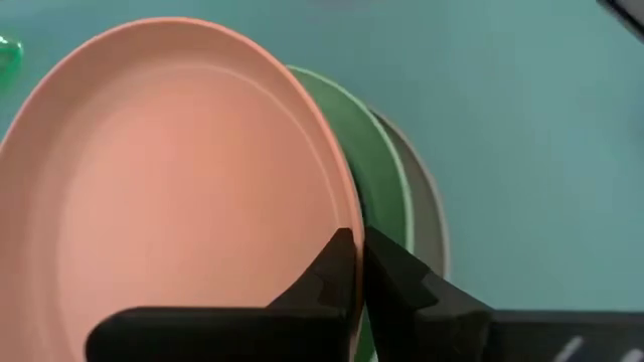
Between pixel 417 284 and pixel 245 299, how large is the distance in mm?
81

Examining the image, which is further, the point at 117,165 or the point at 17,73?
the point at 17,73

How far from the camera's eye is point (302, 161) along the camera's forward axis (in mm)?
123

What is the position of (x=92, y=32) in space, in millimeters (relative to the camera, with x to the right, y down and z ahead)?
(-266, -174, 368)

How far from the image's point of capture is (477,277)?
0.174 m

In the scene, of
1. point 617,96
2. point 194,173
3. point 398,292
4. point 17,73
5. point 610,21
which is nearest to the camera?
point 398,292

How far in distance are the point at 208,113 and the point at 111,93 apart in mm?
54

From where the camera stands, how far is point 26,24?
0.403 m

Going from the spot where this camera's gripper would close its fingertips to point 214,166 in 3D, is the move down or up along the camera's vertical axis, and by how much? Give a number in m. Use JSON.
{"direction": "up", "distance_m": 0.027}

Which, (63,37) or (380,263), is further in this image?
(63,37)

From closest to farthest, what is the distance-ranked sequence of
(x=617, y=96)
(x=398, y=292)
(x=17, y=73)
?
(x=398, y=292) < (x=617, y=96) < (x=17, y=73)

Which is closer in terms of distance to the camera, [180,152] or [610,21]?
[180,152]

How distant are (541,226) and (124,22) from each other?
1.463 feet

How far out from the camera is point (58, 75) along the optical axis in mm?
144

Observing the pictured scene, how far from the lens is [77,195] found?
6.28 inches

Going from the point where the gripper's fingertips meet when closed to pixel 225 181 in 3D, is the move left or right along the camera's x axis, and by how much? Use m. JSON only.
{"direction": "left", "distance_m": 0.051}

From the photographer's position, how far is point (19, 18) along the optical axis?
0.413 metres

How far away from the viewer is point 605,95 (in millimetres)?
212

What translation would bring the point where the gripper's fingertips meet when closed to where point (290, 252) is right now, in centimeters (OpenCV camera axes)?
(-2.3, 0.7, 1.3)

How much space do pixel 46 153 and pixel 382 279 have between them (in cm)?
17.4

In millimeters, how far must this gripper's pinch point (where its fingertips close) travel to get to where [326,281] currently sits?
42

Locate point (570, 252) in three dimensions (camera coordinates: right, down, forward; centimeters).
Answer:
(13.0, 3.6, 17.1)

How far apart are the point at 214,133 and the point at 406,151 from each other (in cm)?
11.7

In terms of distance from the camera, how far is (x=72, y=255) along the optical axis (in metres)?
0.157

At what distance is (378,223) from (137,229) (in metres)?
0.118

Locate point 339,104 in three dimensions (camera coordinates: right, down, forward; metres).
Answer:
(0.010, -0.053, 0.214)

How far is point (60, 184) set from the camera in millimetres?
161
